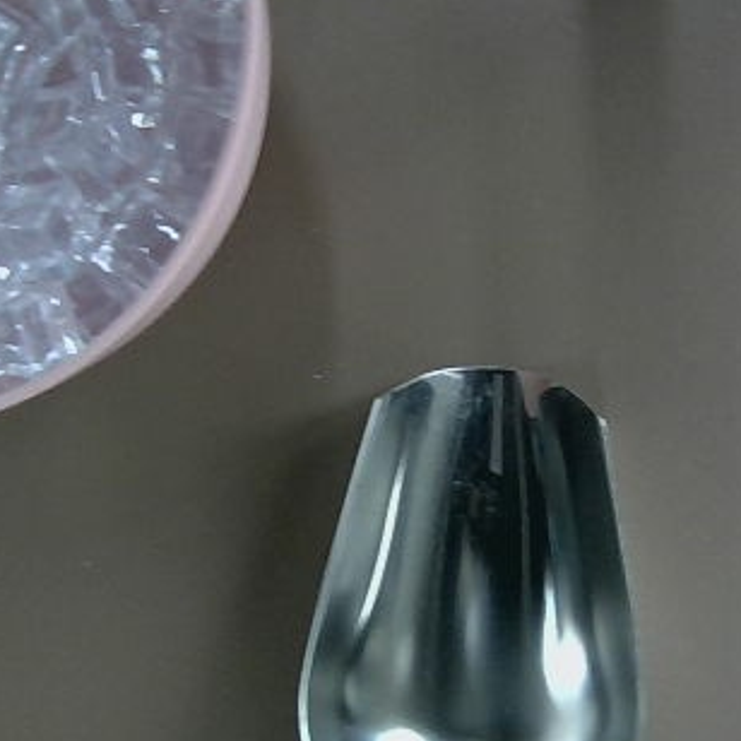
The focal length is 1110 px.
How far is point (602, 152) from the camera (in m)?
0.345
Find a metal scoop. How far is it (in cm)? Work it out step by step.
Location: (472, 679)
Opposite edges: (304, 673), (636, 673)
Size in the image = 636 − 304 = 332 px
Real size ≈ 9.5 cm
Depth = focal length × real size / size in the image = 1110 × 9.5 / 332 = 31.8 cm
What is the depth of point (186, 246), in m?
0.263
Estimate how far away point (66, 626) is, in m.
0.369
